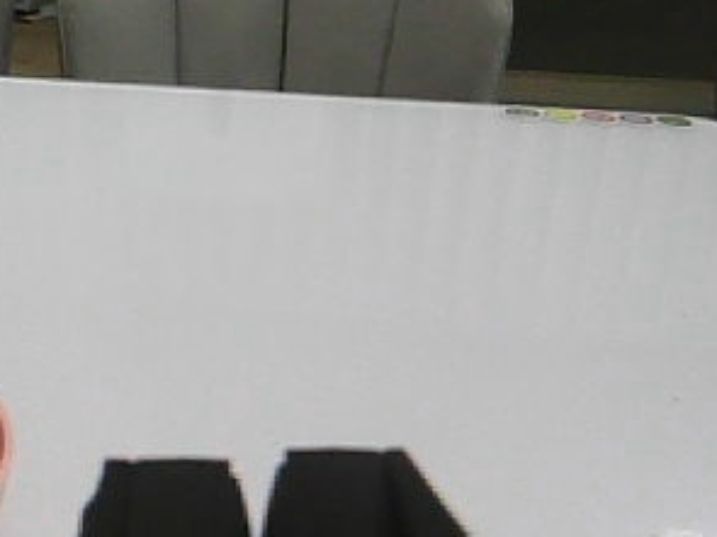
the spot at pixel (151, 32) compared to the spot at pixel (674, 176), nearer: the spot at pixel (674, 176)
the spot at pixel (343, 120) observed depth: 0.859 metres
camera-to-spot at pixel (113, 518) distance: 0.099 metres
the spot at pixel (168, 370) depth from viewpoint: 0.520 metres
